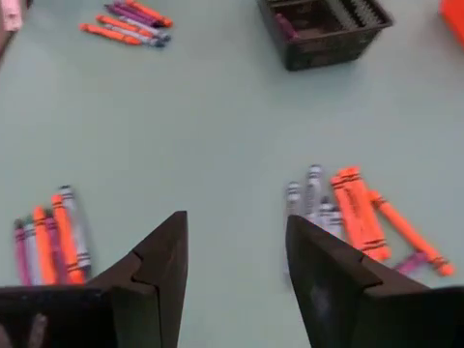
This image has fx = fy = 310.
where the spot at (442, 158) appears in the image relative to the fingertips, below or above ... above
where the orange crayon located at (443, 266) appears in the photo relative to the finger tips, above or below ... below
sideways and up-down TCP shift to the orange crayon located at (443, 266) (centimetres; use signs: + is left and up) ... -17, -9
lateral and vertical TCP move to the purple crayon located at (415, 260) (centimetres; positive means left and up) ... -15, -9
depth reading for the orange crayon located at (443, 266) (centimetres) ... 24
